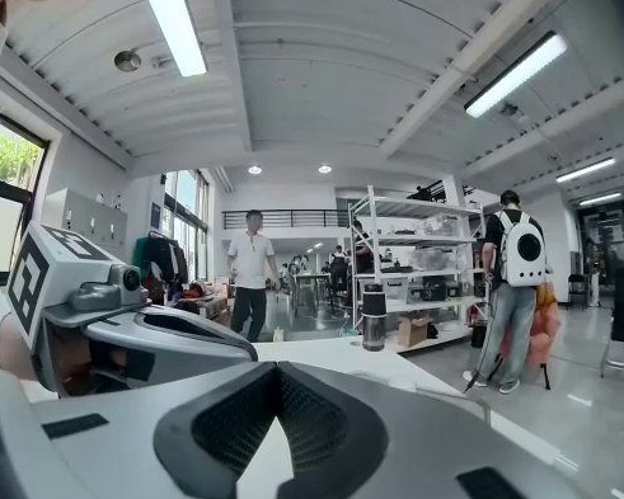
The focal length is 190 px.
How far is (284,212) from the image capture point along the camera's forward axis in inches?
218.75

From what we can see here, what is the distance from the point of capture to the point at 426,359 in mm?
1946

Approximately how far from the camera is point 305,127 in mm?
2349

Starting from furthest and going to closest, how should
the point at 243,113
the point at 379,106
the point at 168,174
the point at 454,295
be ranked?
the point at 168,174
the point at 454,295
the point at 379,106
the point at 243,113

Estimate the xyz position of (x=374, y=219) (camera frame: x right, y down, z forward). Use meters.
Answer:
(0.674, -0.332, 2.082)

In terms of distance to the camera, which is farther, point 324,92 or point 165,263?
point 165,263

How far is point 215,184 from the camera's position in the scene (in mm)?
5521

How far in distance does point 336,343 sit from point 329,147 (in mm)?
2651

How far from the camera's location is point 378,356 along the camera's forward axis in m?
0.62

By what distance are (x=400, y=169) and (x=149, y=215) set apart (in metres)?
4.41

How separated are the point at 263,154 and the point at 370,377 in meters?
2.70

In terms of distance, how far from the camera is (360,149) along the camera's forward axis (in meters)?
2.75

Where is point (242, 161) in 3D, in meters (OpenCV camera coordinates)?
(-0.949, -1.262, 2.504)

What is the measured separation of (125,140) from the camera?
170.9 centimetres

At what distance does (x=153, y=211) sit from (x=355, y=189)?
17.866 ft

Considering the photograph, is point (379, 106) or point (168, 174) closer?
point (379, 106)

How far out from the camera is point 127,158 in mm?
1984
